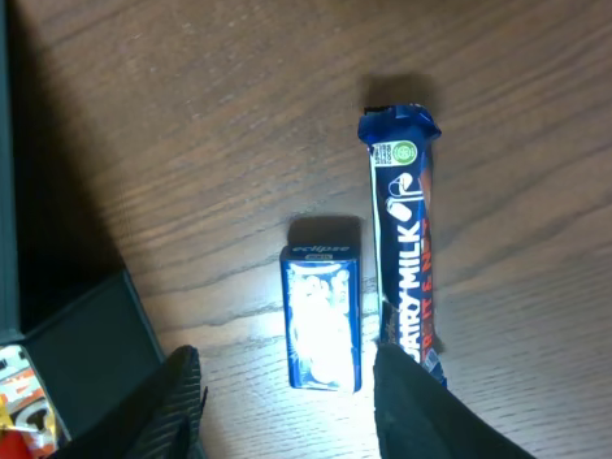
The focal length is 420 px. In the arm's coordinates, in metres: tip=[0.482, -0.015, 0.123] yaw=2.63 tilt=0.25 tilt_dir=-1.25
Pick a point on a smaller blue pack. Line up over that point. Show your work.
Smaller blue pack: pixel (318, 268)
Where the gripper would land: (329, 226)
Gap right in the picture ≈ -0.003 m
Gap up in the picture ≈ -0.015 m
Picture right, in the arm's axes = (cos(yaw), sin(yaw)) = (cos(2.63), sin(2.63)) = (-0.872, 0.490)
Picture up, in the arm's axes = (-sin(yaw), cos(yaw)) = (-0.490, -0.872)
Move = gap right * picture right + gap up * picture up = -0.003 * (-0.872, 0.490) + (-0.015) * (-0.490, -0.872) = (0.010, 0.012) m
Target = tip + move = (0.482, -0.015) + (0.010, 0.012) = (0.492, -0.003) m
Distance to move = sqrt(0.010^2 + 0.012^2) = 0.016 m
Lined up already (within 0.02 m)? 0.016 < 0.02, so yes
